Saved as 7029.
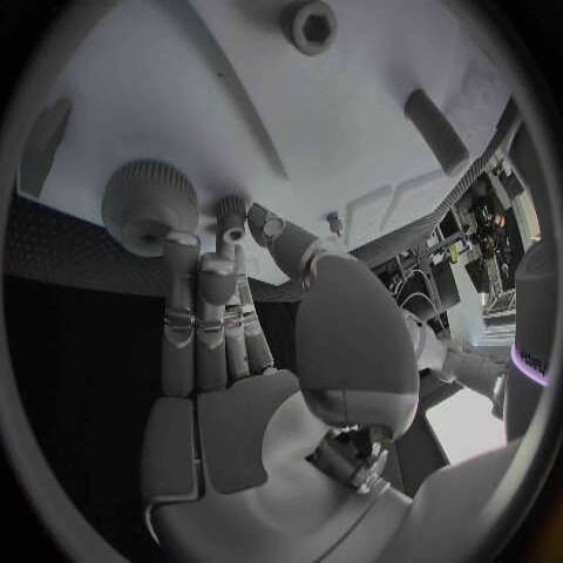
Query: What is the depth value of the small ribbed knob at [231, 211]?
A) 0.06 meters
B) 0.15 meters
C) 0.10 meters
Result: C
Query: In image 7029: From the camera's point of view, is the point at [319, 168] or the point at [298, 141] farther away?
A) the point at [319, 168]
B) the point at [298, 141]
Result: A
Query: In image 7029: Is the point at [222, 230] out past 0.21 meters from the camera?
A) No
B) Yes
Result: A
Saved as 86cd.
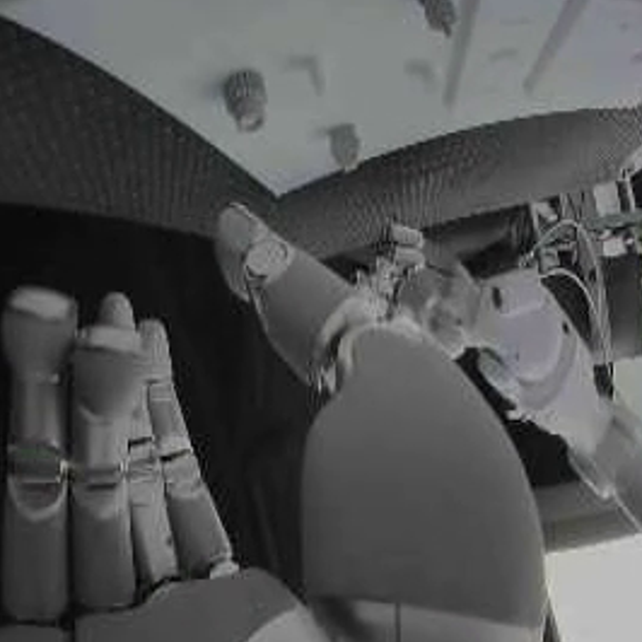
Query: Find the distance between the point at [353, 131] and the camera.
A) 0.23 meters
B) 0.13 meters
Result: A
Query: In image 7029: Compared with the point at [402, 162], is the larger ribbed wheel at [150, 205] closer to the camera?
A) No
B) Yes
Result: B
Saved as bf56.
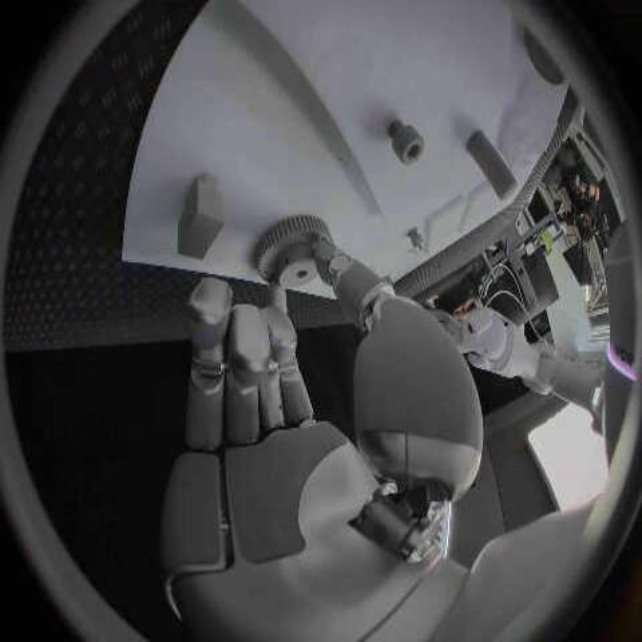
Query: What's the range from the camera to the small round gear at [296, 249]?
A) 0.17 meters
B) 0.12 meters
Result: B
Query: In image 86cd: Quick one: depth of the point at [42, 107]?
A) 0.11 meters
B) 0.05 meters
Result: A
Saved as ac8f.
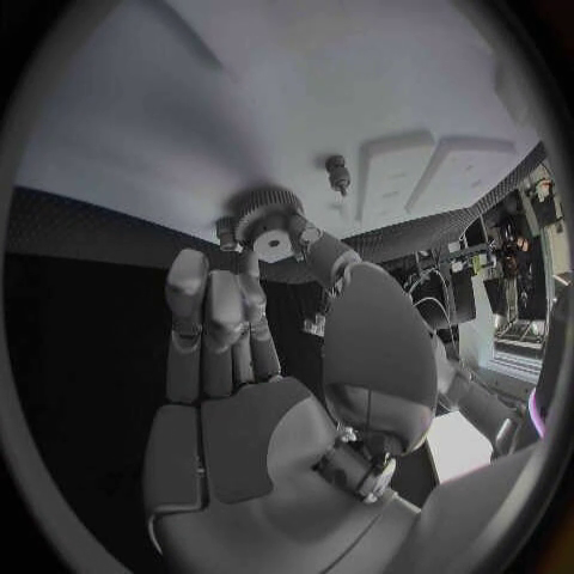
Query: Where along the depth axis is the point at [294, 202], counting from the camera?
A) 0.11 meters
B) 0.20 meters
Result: A
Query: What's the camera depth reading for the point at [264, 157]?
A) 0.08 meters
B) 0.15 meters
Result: A
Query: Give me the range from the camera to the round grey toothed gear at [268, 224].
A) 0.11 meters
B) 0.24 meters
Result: A
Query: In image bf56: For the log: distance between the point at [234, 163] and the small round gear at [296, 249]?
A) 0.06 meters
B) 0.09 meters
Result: A
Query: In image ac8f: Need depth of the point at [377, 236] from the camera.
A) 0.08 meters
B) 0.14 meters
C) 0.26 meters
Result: C
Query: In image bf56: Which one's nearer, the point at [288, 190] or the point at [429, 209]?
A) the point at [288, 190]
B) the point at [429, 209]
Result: A
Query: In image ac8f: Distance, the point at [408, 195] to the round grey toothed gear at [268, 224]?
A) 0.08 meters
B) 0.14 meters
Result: B
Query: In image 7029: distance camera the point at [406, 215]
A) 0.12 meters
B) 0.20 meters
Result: B
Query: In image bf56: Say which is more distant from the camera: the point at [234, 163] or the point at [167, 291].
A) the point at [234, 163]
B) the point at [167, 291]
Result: B
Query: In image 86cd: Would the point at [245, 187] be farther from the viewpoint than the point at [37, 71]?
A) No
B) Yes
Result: B
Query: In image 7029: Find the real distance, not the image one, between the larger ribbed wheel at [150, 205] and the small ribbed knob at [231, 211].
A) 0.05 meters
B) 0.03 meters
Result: A
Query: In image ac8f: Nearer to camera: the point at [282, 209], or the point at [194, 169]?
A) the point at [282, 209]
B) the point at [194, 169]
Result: B
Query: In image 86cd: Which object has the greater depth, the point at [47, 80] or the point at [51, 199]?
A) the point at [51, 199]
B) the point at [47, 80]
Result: A
